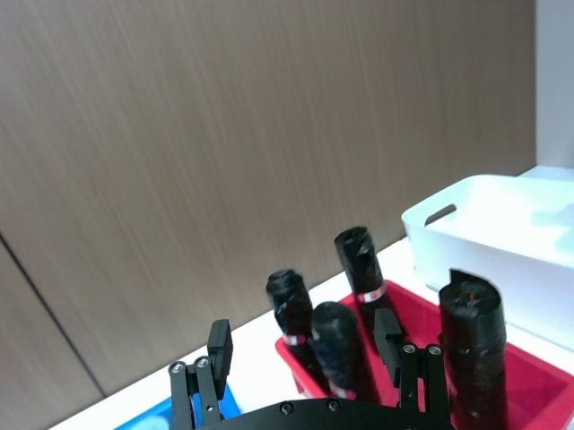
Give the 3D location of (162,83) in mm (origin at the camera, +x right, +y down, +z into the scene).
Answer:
(-161, -163, 452)

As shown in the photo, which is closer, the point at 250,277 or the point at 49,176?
the point at 49,176

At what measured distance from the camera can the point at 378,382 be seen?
404 millimetres

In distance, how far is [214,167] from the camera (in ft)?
1.655

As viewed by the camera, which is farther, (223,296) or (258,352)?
(223,296)

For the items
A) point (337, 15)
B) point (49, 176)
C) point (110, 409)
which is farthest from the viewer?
point (337, 15)

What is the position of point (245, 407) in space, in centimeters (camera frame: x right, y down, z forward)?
(-5.3, 24.1, 43.0)

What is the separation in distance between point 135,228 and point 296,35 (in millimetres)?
358

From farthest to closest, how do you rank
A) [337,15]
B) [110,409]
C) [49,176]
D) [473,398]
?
[337,15] → [110,409] → [49,176] → [473,398]

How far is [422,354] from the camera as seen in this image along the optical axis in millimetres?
158

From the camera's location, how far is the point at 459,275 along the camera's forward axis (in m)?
0.288

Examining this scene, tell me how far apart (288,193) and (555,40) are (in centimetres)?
62.9

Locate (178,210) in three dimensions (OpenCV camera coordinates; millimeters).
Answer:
(-154, 0, 495)

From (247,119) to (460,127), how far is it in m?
0.444

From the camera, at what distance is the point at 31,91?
1.293 ft

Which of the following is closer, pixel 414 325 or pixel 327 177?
pixel 414 325

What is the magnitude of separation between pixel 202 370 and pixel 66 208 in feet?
1.220

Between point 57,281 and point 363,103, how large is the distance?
1.705 ft

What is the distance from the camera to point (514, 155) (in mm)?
787

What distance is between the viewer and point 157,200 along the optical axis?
0.479 meters

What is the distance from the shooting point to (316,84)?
0.546m

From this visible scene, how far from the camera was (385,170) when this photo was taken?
0.643m

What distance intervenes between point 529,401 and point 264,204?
392mm
